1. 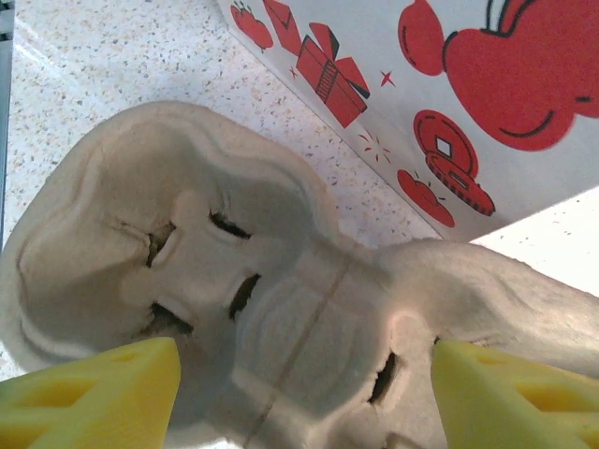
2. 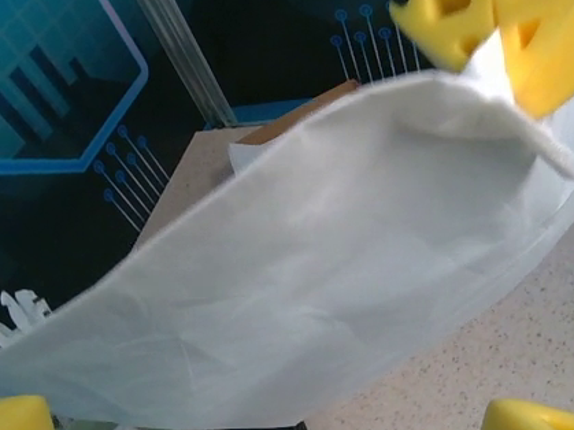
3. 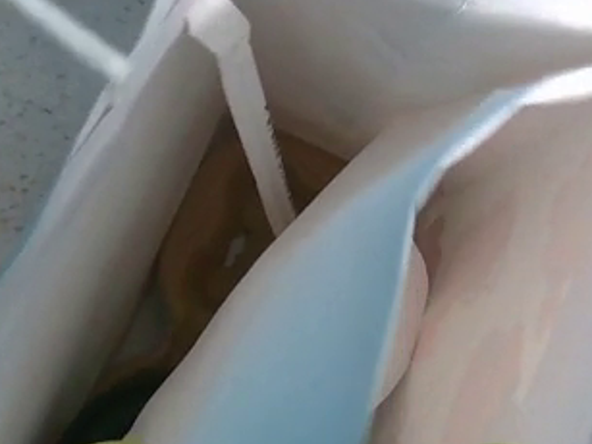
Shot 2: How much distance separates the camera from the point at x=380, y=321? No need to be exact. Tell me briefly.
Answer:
Looks like 16 cm.
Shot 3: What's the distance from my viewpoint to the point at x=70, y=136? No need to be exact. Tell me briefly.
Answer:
Somewhere near 39 cm.
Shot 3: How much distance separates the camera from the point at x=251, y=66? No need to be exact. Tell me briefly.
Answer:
20 cm from the camera.
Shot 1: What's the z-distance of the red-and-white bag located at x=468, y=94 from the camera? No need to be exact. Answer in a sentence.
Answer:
That's 11 cm.
